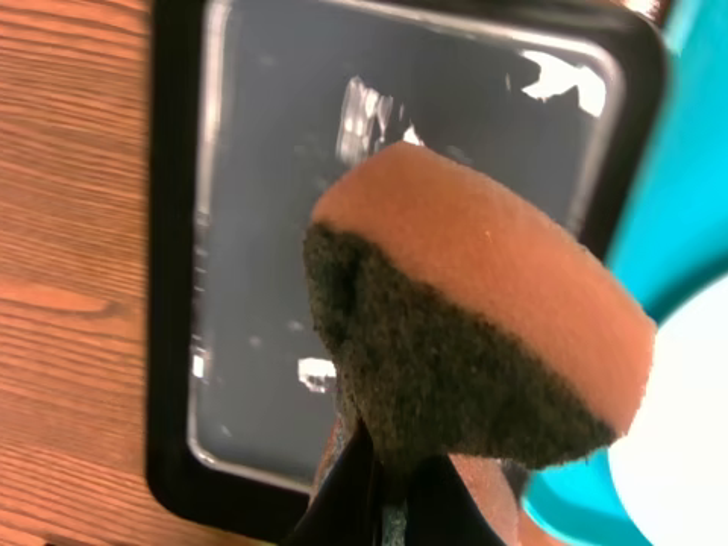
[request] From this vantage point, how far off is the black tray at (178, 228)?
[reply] 23.4 cm
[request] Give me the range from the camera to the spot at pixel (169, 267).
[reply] 23.5 cm
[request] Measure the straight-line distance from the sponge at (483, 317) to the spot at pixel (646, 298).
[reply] 18.0 cm
